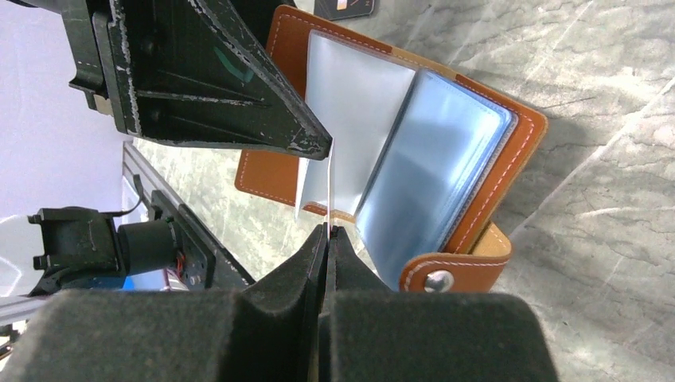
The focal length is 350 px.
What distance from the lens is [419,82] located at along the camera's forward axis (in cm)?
16.4

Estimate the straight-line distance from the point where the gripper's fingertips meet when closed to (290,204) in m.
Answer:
0.067

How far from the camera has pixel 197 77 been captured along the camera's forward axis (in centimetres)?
13.5

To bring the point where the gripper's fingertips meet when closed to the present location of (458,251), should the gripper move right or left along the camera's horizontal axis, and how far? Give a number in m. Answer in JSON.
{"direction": "right", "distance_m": 0.050}

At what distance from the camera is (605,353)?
0.433 ft

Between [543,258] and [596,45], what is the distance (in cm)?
8.5

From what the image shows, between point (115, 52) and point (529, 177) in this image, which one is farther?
point (529, 177)

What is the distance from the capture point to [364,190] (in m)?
0.195

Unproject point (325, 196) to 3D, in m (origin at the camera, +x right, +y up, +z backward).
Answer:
(-0.010, -0.004, -0.189)

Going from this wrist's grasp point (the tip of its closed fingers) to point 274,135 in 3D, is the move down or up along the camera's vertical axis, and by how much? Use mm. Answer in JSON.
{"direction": "up", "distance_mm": 42}

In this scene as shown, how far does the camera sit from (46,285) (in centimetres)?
33.1

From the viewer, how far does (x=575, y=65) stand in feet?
0.435

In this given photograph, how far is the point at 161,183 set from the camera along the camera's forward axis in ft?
1.635

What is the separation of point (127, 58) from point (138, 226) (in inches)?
14.00

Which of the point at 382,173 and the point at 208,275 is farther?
the point at 208,275

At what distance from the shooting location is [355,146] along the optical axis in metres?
0.182

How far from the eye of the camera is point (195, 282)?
0.401m

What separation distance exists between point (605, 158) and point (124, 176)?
2.362 ft

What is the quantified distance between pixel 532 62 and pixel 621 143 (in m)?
0.046

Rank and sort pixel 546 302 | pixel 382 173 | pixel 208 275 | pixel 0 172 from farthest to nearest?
1. pixel 0 172
2. pixel 208 275
3. pixel 382 173
4. pixel 546 302

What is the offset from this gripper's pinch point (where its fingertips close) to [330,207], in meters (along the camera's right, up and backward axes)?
(-0.002, 0.009, -0.042)

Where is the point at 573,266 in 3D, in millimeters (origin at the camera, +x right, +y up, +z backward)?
(92, -31, -138)

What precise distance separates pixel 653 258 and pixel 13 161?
74.7 cm

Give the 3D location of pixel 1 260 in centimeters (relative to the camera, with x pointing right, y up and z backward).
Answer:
(-30.1, -6.3, -30.1)

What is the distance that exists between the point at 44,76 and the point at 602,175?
68.8 centimetres

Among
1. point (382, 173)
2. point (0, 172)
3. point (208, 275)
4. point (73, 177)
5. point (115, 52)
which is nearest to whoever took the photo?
point (115, 52)
